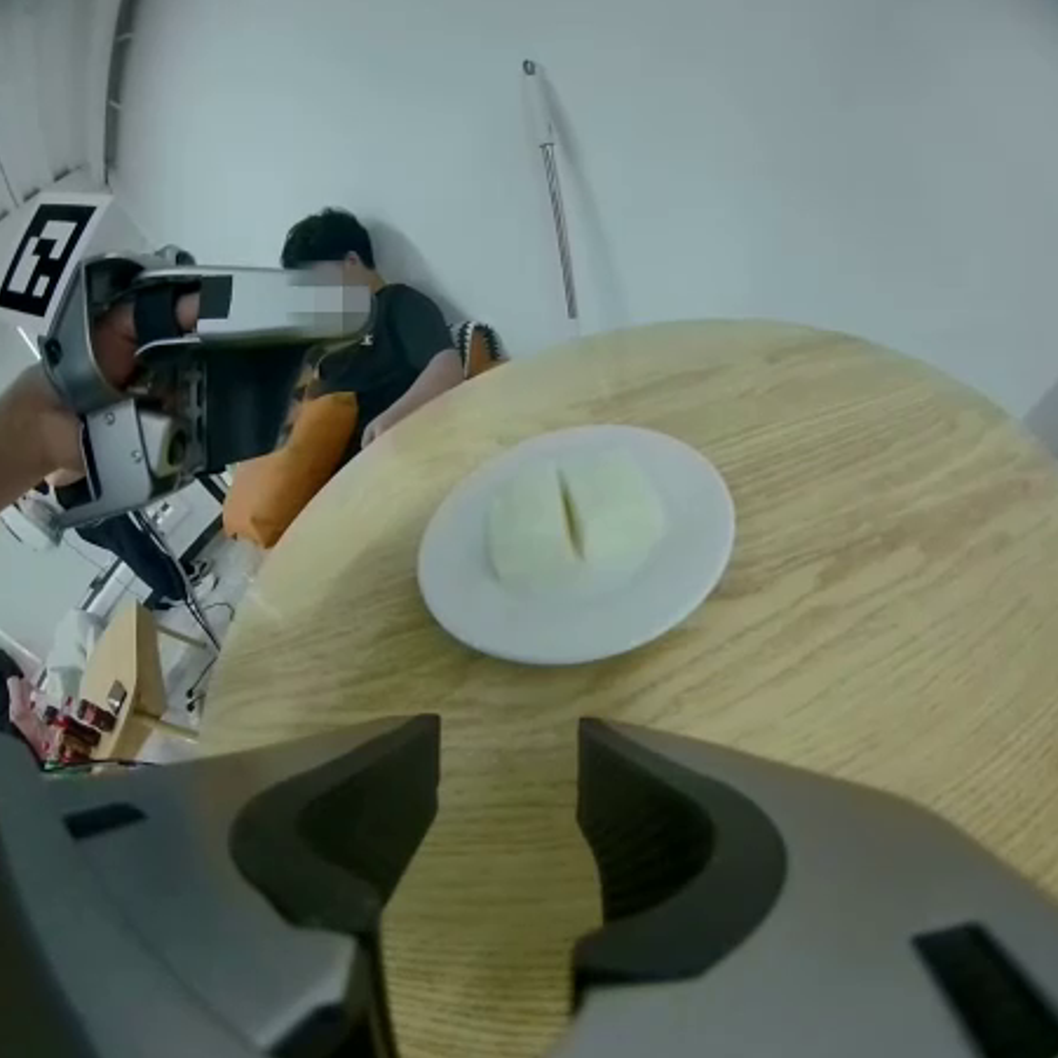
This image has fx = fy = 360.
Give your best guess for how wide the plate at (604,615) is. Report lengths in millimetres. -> 152 millimetres
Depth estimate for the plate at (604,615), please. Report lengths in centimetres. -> 13.6 centimetres
